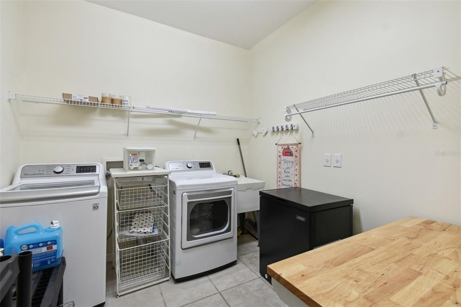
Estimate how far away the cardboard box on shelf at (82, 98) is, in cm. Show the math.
Endpoints: (62, 96), (98, 101)
Real size ≈ 35.7 cm
Apparent size = √((98 − 62)² + (101 − 96)²) = 36 px
Focal length ≈ 210 px
Distance from the camera = focal length × real size ÷ apparent size = 210 × 35.7 ÷ 36 = 208.3 cm
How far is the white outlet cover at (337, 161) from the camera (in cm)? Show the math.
Endpoints: (337, 153), (337, 167)
Real size ≈ 13.1 cm
Apparent size = 167 − 153 = 14 px
Distance from the camera = focal length × real size ÷ apparent size = 210 × 13.1 ÷ 14 = 196.5 cm
